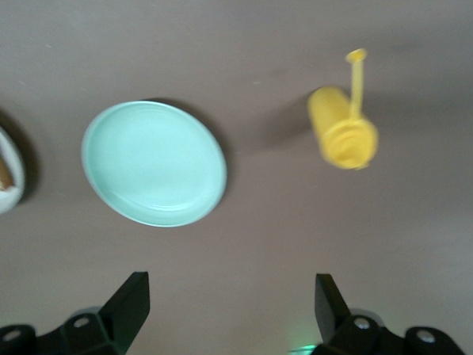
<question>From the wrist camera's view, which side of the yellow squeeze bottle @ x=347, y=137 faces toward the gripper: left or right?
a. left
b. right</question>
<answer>a</answer>
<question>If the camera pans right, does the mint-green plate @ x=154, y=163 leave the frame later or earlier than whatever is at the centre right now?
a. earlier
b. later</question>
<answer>a</answer>
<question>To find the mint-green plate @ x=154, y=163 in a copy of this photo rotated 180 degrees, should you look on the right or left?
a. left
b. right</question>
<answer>b</answer>
